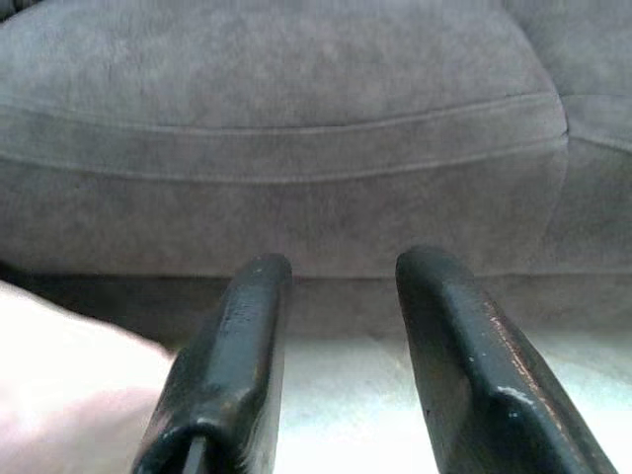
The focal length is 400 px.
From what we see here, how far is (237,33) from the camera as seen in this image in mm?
317

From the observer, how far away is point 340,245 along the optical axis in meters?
0.356

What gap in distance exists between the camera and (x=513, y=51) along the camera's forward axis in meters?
0.334

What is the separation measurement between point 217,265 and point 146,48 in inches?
7.35

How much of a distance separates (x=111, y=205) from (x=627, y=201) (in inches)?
16.97

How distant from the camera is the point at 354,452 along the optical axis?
18.49 inches

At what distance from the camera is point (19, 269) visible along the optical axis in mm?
376

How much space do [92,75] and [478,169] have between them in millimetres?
307

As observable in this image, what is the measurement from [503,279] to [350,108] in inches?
9.45

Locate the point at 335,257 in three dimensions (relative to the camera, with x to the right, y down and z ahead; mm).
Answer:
(18, 28, 365)

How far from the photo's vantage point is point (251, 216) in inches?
13.06

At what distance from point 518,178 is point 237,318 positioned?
320 mm

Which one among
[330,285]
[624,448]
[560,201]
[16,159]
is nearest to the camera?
[16,159]

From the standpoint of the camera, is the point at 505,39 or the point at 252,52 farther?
the point at 505,39

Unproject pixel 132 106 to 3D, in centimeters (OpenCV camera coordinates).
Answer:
(-13.6, -8.9, 29.6)

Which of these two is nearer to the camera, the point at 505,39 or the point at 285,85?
the point at 285,85

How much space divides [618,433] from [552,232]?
0.325 m

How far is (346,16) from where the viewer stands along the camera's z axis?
332 millimetres

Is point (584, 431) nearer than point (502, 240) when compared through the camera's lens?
Yes

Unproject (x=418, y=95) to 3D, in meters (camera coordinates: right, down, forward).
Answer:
(0.080, -0.101, 0.307)

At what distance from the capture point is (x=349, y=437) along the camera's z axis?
1.586ft

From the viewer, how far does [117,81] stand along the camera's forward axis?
0.298 meters

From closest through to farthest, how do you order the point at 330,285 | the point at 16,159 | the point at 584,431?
the point at 584,431, the point at 16,159, the point at 330,285
